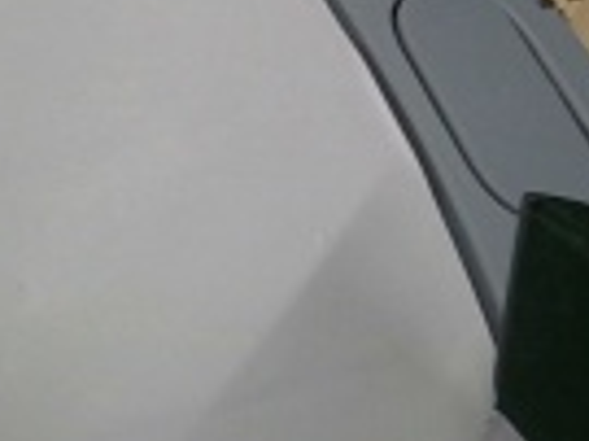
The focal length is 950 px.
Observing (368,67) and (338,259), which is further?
(368,67)

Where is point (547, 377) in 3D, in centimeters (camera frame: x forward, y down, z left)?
(9.6, 1.5, -2.3)

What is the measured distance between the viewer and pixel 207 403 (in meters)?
0.095

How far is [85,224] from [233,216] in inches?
0.65

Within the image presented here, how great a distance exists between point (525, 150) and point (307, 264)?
0.161 ft

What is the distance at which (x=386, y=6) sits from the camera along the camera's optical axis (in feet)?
0.480

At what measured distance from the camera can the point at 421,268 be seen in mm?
108

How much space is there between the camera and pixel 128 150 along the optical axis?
0.108 metres

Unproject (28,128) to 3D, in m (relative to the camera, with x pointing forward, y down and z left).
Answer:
(0.107, -0.011, 0.031)

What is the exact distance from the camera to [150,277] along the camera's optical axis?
99 millimetres

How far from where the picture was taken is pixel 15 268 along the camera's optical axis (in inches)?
3.76

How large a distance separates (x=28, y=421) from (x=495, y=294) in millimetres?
51

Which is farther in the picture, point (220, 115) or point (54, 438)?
point (220, 115)

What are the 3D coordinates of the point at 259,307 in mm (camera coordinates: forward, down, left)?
(101, 9, 4)

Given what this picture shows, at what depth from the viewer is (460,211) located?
117 millimetres

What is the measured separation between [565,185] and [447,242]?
0.035 m

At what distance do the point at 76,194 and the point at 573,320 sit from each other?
0.050 metres

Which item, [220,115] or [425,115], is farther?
[425,115]

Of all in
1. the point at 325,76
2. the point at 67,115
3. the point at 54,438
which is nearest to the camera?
the point at 54,438

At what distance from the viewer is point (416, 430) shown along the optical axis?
10.1cm

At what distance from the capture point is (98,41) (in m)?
0.118

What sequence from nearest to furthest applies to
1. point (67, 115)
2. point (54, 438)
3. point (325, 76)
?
1. point (54, 438)
2. point (67, 115)
3. point (325, 76)
